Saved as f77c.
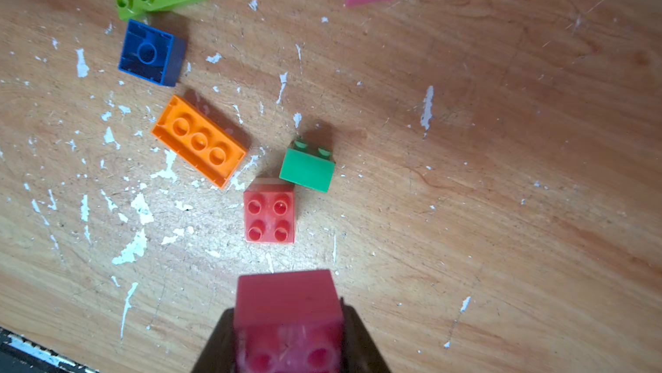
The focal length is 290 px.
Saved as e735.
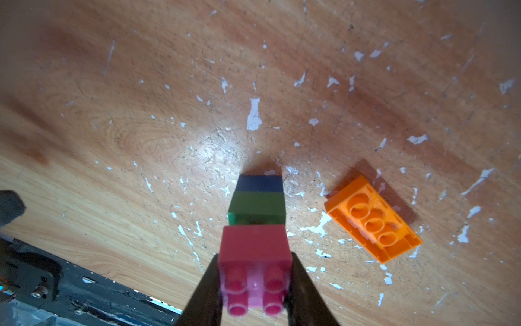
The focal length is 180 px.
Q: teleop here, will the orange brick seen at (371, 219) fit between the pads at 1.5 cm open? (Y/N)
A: N
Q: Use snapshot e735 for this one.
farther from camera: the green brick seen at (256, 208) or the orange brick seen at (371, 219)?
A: orange brick
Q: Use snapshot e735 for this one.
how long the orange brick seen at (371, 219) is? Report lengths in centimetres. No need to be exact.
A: 7
